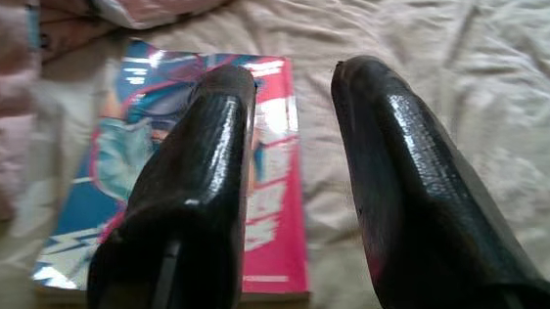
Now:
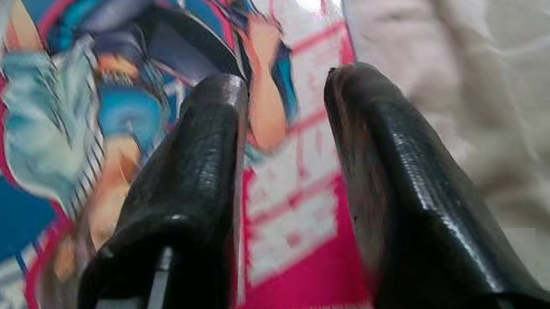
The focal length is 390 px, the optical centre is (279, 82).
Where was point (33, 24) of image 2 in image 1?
[118, 104]
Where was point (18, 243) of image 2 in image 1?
[97, 219]
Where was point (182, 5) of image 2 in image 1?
hidden
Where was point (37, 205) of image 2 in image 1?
[110, 202]
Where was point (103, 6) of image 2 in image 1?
[159, 101]
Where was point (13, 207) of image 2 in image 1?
[95, 200]
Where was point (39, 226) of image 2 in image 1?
[110, 212]
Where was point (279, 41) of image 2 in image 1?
[258, 140]
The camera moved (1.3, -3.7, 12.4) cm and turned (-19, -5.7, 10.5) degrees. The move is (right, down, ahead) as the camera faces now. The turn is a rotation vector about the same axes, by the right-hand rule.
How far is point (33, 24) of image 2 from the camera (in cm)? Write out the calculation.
Same point in image 1: (118, 104)
Lens distortion: small
Corrected for the turn = (118, 104) rotated by (19, 5.7, -10.5) degrees = (153, 0)
Disparity in x = 153 - 33 = 120 px
Pixels from centre = 153 - 279 = -126 px
Depth = (focal length · move right - pixels from centre · move ahead) / disparity = (390 · 1.3 - (-126) · 12.4) / 120 = (507 - (-1562.4)) / 120 = 2069.4 / 120 = 17.2 cm
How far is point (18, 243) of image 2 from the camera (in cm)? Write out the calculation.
Same point in image 1: (97, 219)
Lens distortion: small
Corrected for the turn = (97, 219) rotated by (19, 5.7, -10.5) degrees = (166, 107)
Disparity in x = 166 - 18 = 148 px
Pixels from centre = 166 - 279 = -113 px
Depth = (focal length · move right - pixels from centre · move ahead) / disparity = (390 · 1.3 - (-113) · 12.4) / 148 = (507 - (-1401.2)) / 148 = 1908.2 / 148 = 12.9 cm
